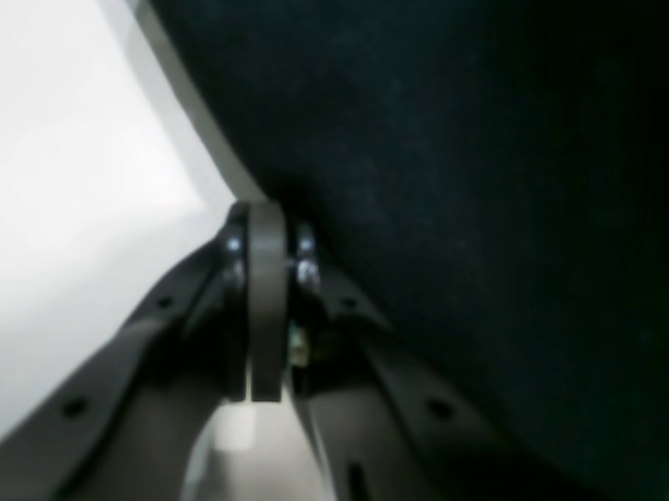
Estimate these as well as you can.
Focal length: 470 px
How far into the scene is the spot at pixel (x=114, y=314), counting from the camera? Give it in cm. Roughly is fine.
Looks like 11 centimetres.
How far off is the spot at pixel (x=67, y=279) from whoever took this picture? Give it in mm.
Its depth is about 104 millimetres.
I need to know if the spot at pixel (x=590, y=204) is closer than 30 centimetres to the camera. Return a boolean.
true
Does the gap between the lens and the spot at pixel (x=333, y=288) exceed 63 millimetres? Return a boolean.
true
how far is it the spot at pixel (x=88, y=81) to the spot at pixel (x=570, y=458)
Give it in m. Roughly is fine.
Best guess: 0.17 metres.
